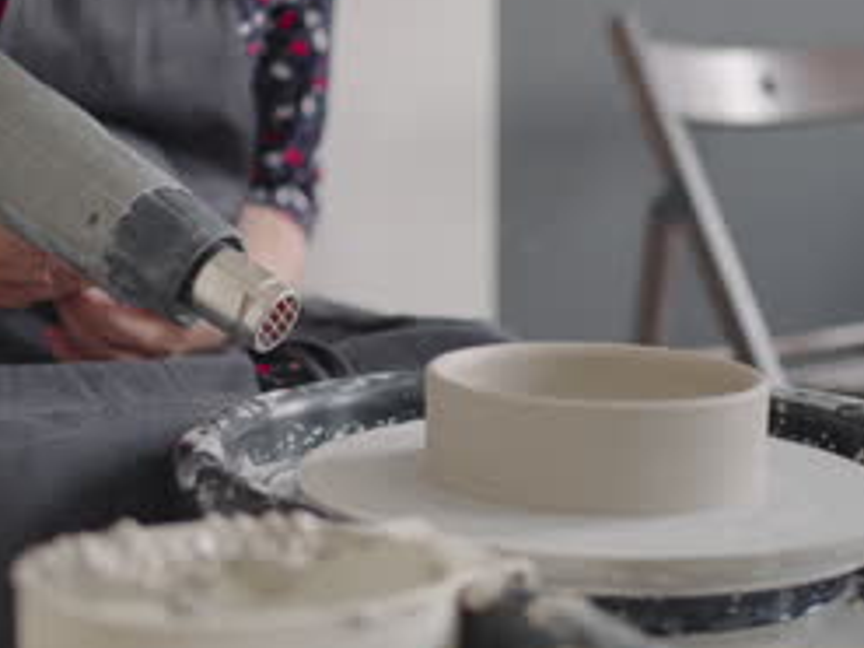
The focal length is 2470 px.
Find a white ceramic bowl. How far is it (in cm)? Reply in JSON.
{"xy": [596, 429], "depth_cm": 108.2}
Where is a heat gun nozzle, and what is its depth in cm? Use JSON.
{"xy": [246, 299], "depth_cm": 119.9}
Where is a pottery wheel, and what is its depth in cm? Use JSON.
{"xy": [634, 548], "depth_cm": 105.3}
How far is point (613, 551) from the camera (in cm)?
104.8
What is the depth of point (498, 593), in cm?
91.8
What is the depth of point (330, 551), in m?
0.926
